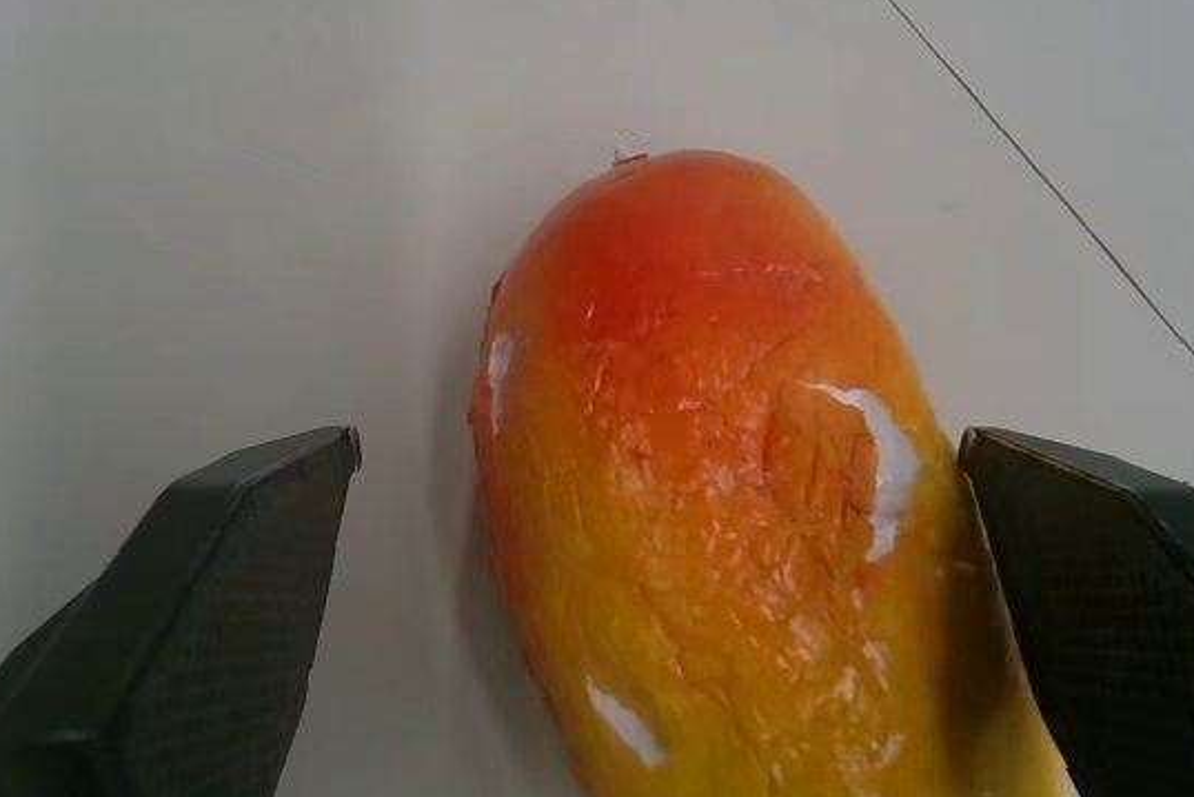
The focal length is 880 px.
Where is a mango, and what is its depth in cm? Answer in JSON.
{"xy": [751, 553], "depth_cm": 7.6}
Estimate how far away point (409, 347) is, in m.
0.133
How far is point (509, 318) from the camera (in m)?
0.092
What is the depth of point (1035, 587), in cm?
8.2
